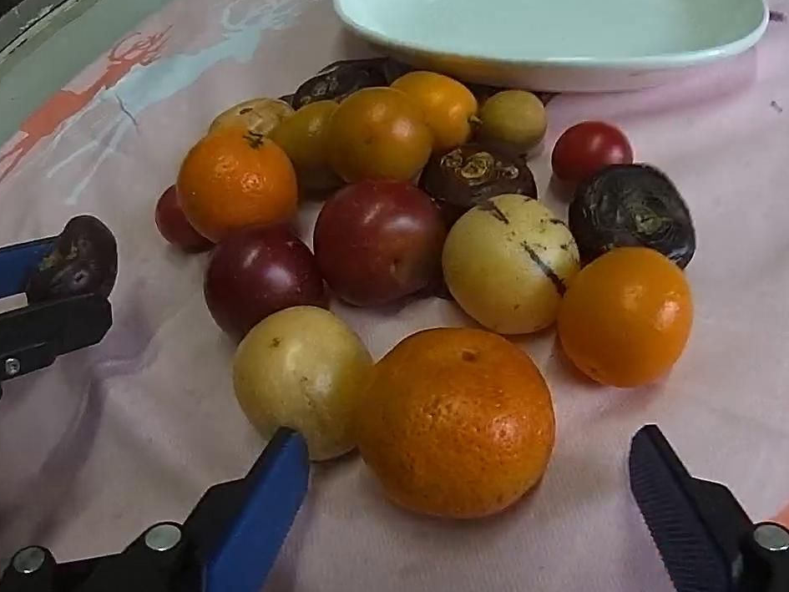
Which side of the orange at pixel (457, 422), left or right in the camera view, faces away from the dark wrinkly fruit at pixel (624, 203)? left
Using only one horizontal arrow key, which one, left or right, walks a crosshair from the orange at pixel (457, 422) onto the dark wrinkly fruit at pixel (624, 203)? right
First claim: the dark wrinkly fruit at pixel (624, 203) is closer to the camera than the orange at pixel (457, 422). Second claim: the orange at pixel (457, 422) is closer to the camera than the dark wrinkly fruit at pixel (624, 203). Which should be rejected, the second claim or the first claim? the first claim
